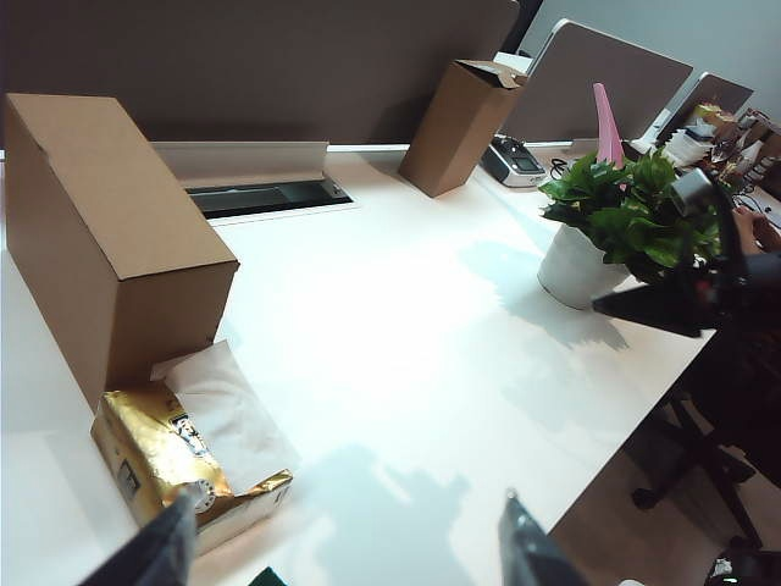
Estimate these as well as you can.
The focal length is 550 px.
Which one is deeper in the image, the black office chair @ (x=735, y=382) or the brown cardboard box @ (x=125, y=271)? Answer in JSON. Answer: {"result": "black office chair"}
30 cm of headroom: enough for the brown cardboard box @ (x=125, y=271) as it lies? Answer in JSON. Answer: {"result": true}
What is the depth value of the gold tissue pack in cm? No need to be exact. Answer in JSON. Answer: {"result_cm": 42}
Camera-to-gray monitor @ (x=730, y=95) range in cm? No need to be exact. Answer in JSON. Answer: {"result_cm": 275}
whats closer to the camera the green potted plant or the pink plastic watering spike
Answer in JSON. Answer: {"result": "green potted plant"}
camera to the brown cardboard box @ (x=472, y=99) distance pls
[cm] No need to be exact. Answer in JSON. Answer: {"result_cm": 99}
